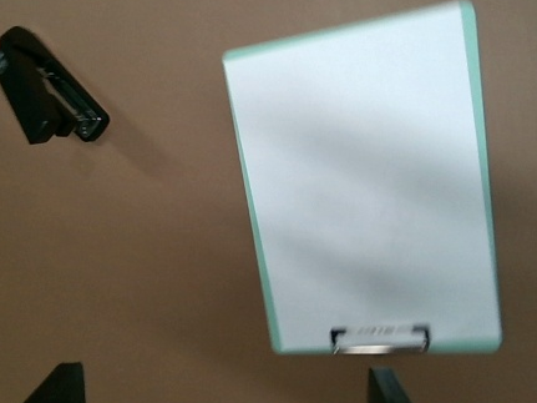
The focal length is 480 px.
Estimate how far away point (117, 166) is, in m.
0.515
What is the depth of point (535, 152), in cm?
40.2
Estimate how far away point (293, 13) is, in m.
0.432
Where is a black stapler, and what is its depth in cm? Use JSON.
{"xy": [50, 101], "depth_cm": 45.0}
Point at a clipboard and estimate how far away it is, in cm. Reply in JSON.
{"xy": [356, 116], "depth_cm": 43.5}
